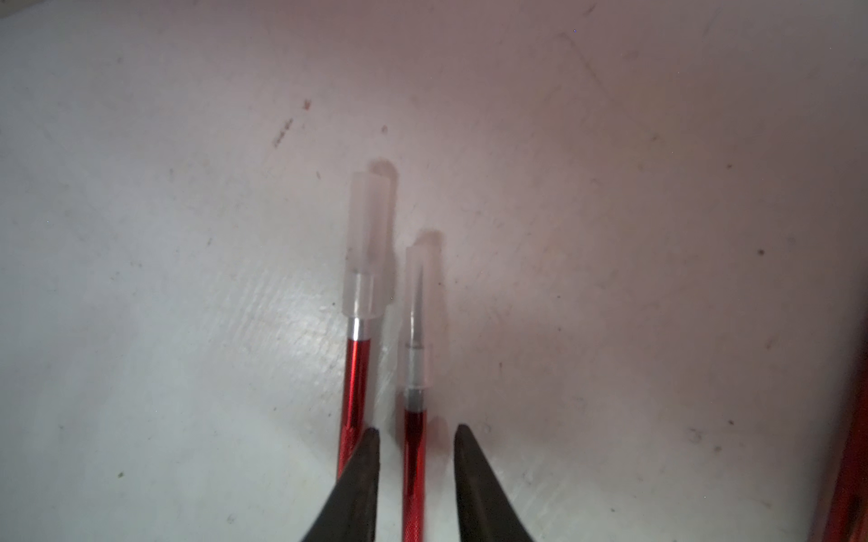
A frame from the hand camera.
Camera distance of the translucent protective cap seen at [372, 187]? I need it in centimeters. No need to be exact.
10
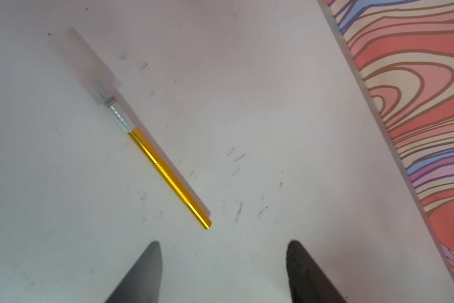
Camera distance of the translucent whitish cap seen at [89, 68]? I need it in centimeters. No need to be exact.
15
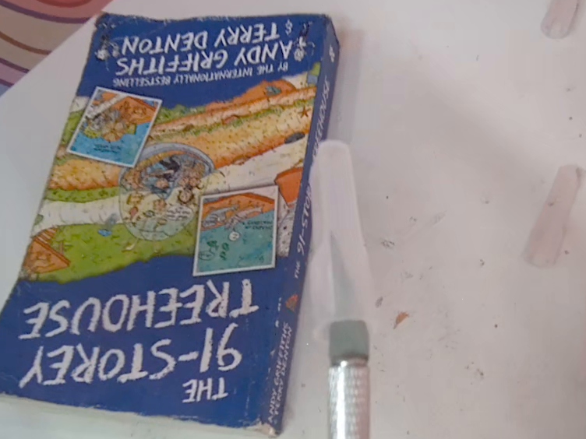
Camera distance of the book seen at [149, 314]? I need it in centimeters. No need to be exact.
23
